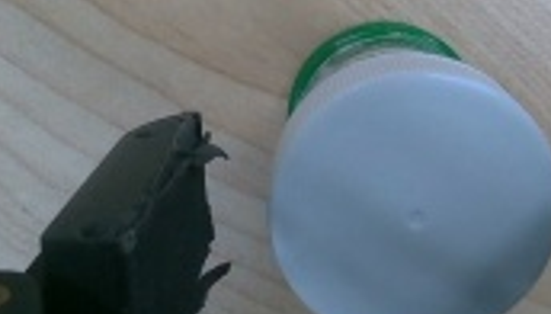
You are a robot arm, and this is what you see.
What is the depth value of point (x=238, y=152)? I need it in centimetres. 14.8 centimetres
how far away is point (x=52, y=148) from the camera in this shot
I need it in centimetres. 15.0 centimetres
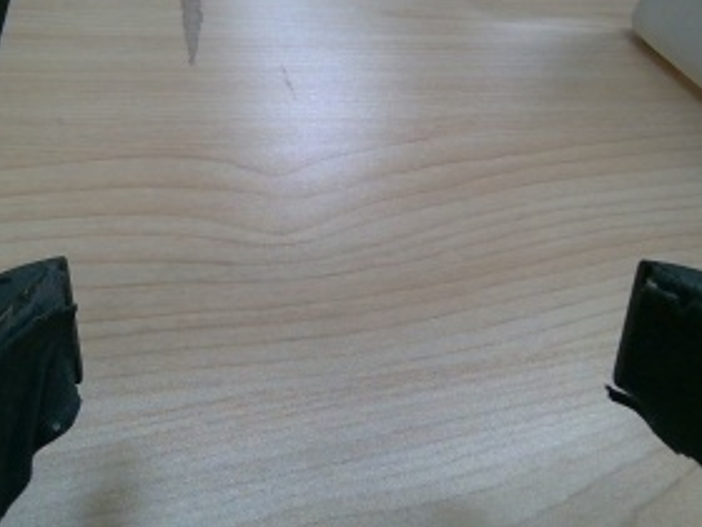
What is the depth value of point (x=665, y=119)? I need it in centimetres. 23.2 centimetres
how far away is point (x=76, y=468) from the camera in this shot
I need it in centimetres. 10.0 centimetres
